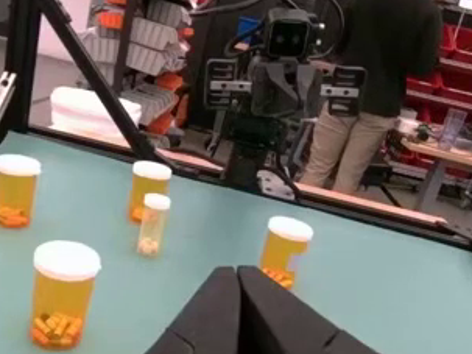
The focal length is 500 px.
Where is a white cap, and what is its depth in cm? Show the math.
Pixel: (66, 259)
Edges: (35, 261), (98, 261)
Apparent size = 98 - 35 = 63 px
Physical size ~ 4.3 cm
Depth = focal length * physical size / apparent size = 500 * 4.3 / 63 = 34.1 cm
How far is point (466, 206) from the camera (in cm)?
428.4
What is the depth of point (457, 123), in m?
2.50
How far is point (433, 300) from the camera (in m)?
0.56
